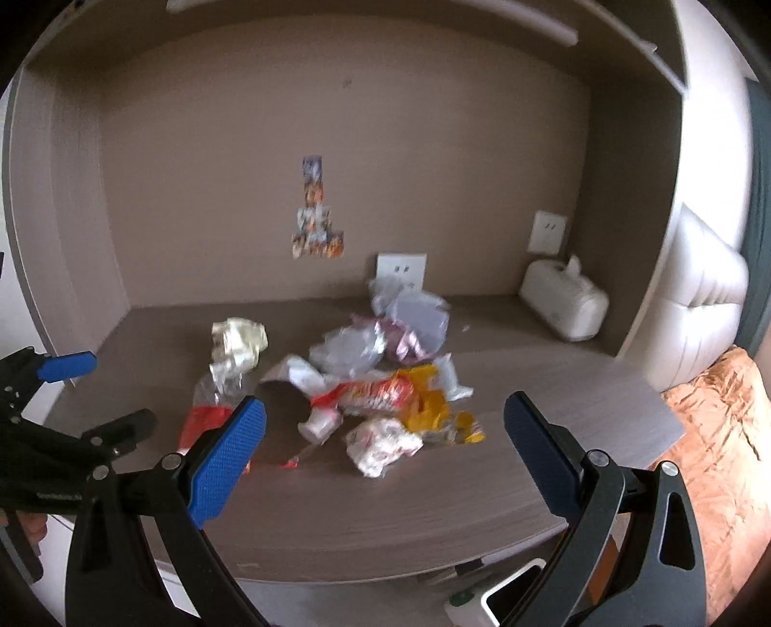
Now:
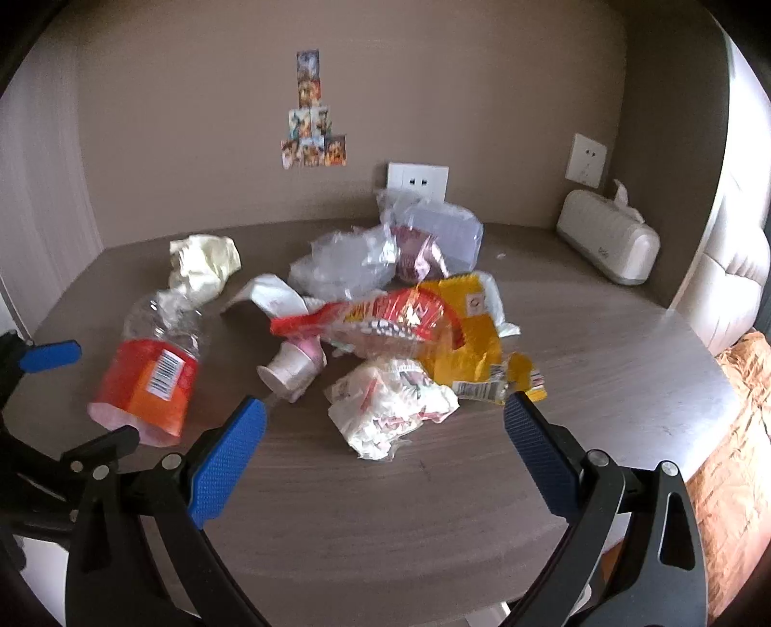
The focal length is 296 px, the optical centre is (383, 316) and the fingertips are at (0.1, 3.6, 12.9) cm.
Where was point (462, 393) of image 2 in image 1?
[426, 437]
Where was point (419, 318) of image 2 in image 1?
[398, 395]
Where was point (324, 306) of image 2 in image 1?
[338, 385]
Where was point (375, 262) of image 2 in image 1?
[370, 352]
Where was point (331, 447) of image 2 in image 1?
[347, 471]
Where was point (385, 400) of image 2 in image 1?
[378, 443]
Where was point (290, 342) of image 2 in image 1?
[318, 408]
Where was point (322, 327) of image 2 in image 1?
[338, 400]
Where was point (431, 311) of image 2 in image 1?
[405, 389]
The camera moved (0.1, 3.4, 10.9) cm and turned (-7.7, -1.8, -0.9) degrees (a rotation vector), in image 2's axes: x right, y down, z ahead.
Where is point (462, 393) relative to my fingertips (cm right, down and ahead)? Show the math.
In image 1: (426, 437)
Lens distortion: small
Corrected for the turn = (426, 437) rotated by (7.7, 1.8, 0.9) degrees = (432, 394)
Disparity in x = 432 - 462 = -30 px
Pixels from centre = 432 - 383 = 49 px
Depth = (focal length × move right - pixels from centre × move ahead) / disparity = (296 × 0.1 - 49 × 10.9) / (-30) = (29.6 - 534.1) / (-30) = -504.5 / (-30) = 16.8 cm
Right of the camera ≈ 4.7 cm
Down from the camera ≈ 4.6 cm
From the fingertips = (right, down, depth) - fingertips = (4.7, 4.6, 16.8) - (0.1, 3.6, 12.9) = (4.6, 1.0, 3.9) cm
Between the fingers? no
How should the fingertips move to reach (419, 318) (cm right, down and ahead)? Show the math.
In image 1: (398, 395)
Lens distortion: small
Corrected for the turn = (398, 395) rotated by (7.7, 1.8, 0.9) degrees = (406, 354)
Disparity in y = 354 - 318 = 36 px
Pixels from centre = 354 - 316 = 38 px
Depth = (focal length × move down - pixels from centre × move ahead) / disparity = (296 × 3.4 - 38 × 10.9) / 36 = (1006.4 - 414.2) / 36 = 592.2 / 36 = 16.5 cm
Right of the camera = (x - centre x) × depth / focal length = (419 - 383) × 16.5 / 296 = 2.0 cm
Down from the camera = (y - centre y) × depth / focal length = (318 - 316) × 16.5 / 296 = 0.1 cm
From the fingertips = (right, down, depth) - fingertips = (2.0, 0.1, 16.5) - (0.1, 3.6, 12.9) = (1.9, -3.5, 3.6) cm
Between the fingers? no
